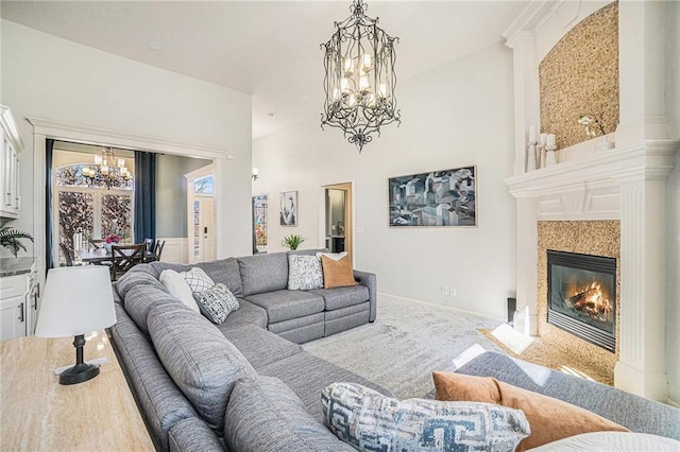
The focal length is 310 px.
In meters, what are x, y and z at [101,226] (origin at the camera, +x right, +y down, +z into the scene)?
(-5.60, 0.01, 7.21)

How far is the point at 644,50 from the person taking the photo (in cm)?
215

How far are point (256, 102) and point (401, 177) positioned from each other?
3.05 metres

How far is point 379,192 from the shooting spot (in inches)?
210

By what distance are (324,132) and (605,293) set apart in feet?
16.9

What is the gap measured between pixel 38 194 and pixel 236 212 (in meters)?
2.35

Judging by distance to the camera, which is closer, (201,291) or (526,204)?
(201,291)

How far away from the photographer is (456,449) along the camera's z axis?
26.6 inches

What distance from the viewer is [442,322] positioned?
3.86m

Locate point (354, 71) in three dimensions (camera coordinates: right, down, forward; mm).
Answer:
(152, -1637, 3256)

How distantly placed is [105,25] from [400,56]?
3.50 meters

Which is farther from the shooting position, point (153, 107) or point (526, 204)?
point (153, 107)

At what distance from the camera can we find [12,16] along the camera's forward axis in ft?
10.7

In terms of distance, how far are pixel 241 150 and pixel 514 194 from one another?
415 centimetres

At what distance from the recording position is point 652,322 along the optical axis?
214 centimetres

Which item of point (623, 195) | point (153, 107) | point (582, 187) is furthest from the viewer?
point (153, 107)

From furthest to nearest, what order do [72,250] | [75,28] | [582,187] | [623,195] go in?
[72,250], [75,28], [582,187], [623,195]

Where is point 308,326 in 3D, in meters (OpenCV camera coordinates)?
(-0.32, 1.03, 3.14)

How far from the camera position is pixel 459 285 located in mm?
4285

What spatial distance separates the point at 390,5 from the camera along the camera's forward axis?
3.10 meters

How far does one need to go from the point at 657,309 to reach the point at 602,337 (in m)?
0.60

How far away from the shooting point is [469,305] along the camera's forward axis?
4180mm

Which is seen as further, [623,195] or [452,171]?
[452,171]
